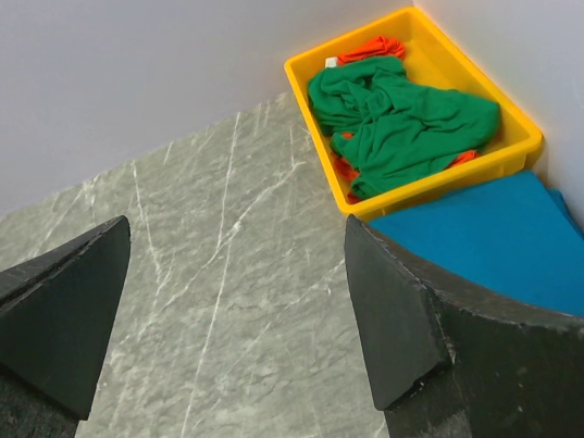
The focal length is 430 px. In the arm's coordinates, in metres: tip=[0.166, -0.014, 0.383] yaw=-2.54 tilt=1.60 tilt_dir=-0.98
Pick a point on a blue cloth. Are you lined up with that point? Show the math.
Blue cloth: pixel (506, 234)
Where the gripper would land if lowered straight down: (402, 434)
Offset right in the image ≈ 0.156 m
Offset up in the image ≈ 0.179 m
Image right, in the arm's axes = (cos(yaw), sin(yaw)) = (cos(-2.54), sin(-2.54)) = (-0.824, -0.566)
Image up, in the arm's axes = (-sin(yaw), cos(yaw)) = (0.566, -0.824)
Move = offset right · image right + offset up · image up = 0.156 · (-0.824, -0.566) + 0.179 · (0.566, -0.824) = (-0.027, -0.236) m
Goal = tip + move = (0.166, -0.014) + (-0.027, -0.236) = (0.139, -0.250) m
Length of the move = √((-0.027)² + (-0.236)²) = 0.238 m
Lined up (within 0.02 m)? 0.238 ≥ 0.02, so no
